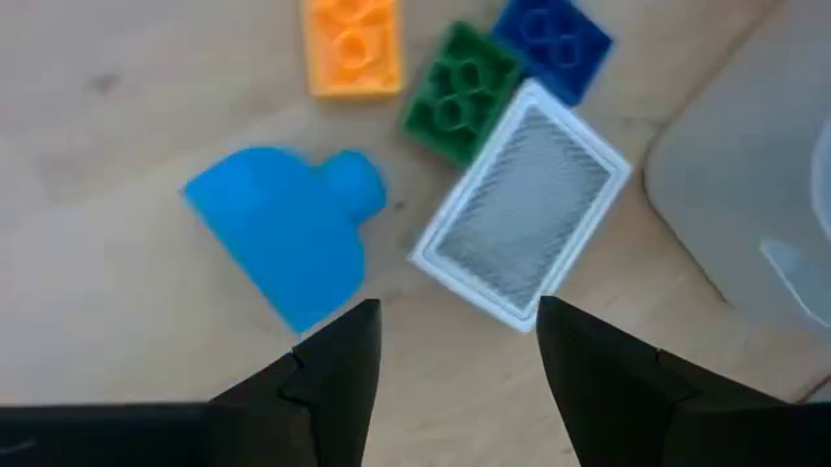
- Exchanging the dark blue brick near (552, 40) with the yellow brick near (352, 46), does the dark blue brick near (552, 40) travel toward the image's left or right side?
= left
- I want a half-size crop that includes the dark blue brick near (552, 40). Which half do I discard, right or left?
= left
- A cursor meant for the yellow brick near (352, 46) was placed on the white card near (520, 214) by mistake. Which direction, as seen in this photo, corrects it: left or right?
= left
